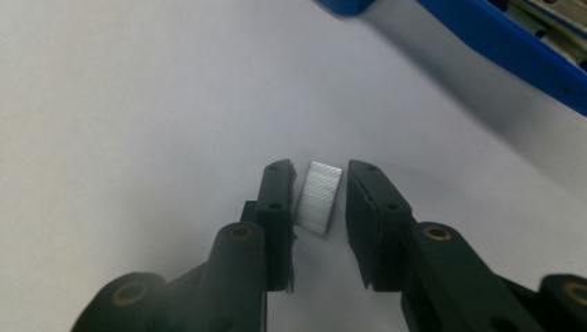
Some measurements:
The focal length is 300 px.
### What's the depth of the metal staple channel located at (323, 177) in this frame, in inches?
4.3 inches

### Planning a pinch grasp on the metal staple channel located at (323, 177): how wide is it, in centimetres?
1.1 centimetres

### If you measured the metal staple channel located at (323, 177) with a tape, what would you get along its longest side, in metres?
0.024 metres

